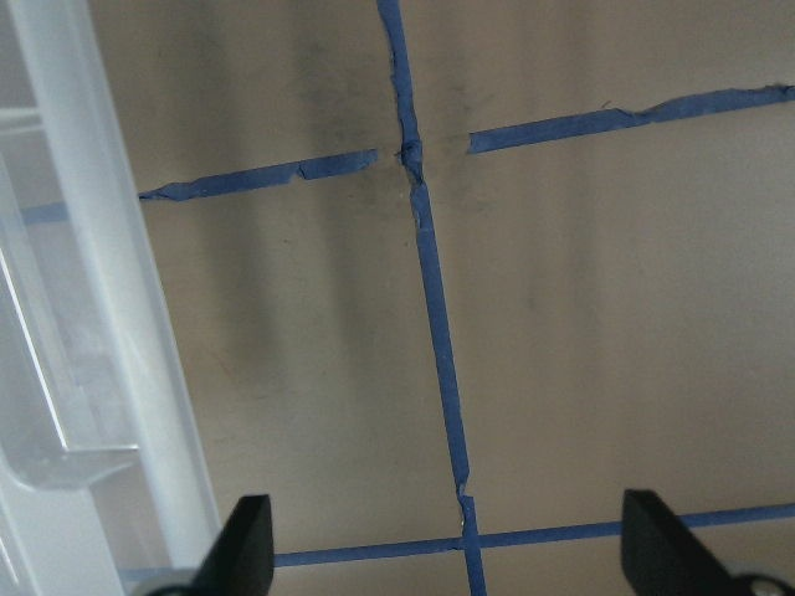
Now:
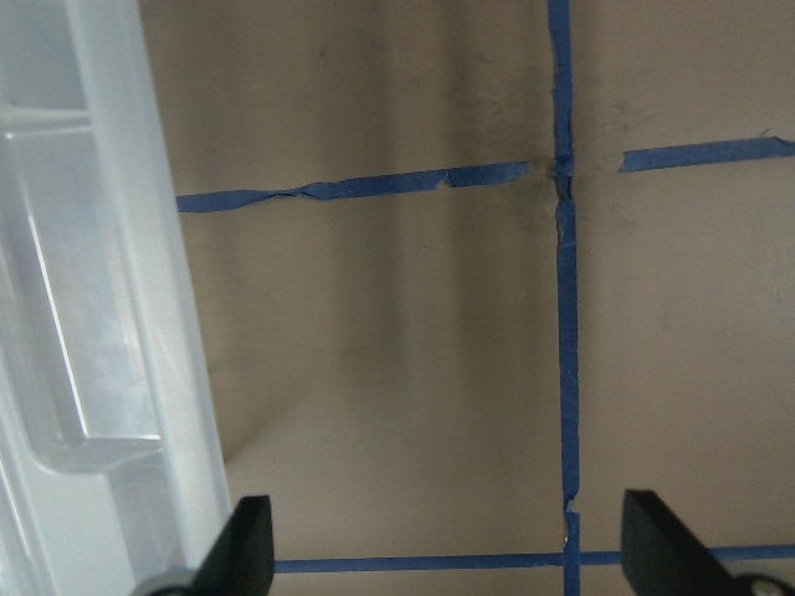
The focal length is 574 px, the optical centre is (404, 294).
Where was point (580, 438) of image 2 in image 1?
[464, 422]
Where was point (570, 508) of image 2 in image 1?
[463, 492]
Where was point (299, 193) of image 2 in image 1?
[155, 195]
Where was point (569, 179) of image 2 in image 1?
[418, 164]
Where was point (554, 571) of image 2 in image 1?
[456, 556]
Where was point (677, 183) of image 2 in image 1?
[525, 161]
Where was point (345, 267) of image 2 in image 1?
[210, 267]
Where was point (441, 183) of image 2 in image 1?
[293, 176]
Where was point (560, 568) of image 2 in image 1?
[461, 551]
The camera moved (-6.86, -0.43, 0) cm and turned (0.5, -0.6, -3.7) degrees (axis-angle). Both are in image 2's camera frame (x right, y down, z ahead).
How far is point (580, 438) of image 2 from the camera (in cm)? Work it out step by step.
Match in image 1: (464, 422)
Lens distortion: small
Corrected for the turn = (464, 422) rotated by (-0.5, 0.6, 3.7) degrees = (462, 431)
Parallax in x = 462 - 580 = -118 px
Pixels from centre = 462 - 404 = 58 px
Depth = (focal length * move right - pixels from centre * move ahead) / parallax = (574 * (-6.86) - 58 * 0) / (-118) = (-3937.64 - 0) / (-118) = -3937.64 / (-118) = 33.4 cm
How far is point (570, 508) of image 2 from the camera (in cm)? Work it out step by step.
Match in image 1: (463, 492)
Lens distortion: small
Corrected for the turn = (463, 492) rotated by (-0.5, 0.6, 3.7) degrees = (456, 501)
Parallax in x = 456 - 570 = -114 px
Pixels from centre = 456 - 404 = 52 px
Depth = (focal length * move right - pixels from centre * move ahead) / parallax = (574 * (-6.86) - 52 * 0) / (-114) = (-3937.64 - 0) / (-114) = -3937.64 / (-114) = 34.5 cm
